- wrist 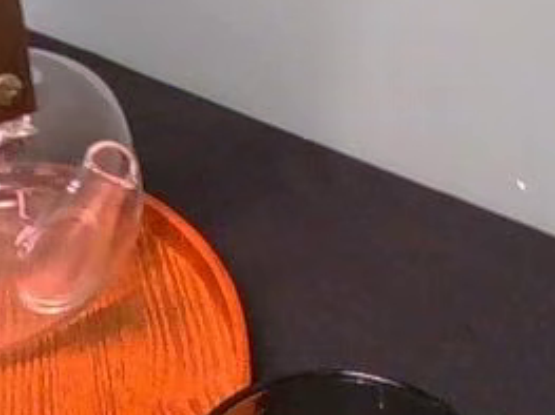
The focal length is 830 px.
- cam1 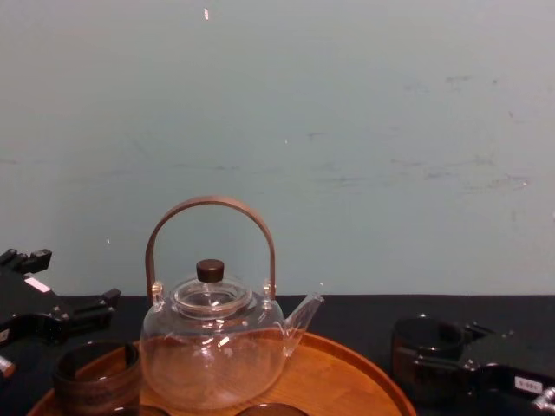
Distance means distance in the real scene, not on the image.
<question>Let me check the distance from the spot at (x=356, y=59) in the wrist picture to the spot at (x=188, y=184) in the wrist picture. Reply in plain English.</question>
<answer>Roughly 10.6 cm in a straight line.</answer>
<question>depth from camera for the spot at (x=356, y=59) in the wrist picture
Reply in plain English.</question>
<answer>Close to 42.7 cm.</answer>
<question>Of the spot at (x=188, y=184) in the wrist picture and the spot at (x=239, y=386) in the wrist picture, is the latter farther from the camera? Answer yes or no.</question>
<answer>No.</answer>
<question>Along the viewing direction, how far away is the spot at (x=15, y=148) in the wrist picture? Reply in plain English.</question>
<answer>Close to 26.4 cm.</answer>
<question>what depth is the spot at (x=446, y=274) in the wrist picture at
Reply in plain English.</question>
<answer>34.3 cm from the camera.</answer>
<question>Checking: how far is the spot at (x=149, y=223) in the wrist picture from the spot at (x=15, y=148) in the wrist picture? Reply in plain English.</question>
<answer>Close to 10.4 cm.</answer>
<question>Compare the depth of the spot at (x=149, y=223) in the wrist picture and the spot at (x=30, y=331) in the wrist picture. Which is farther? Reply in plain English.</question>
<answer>The more distant is the spot at (x=149, y=223) in the wrist picture.</answer>
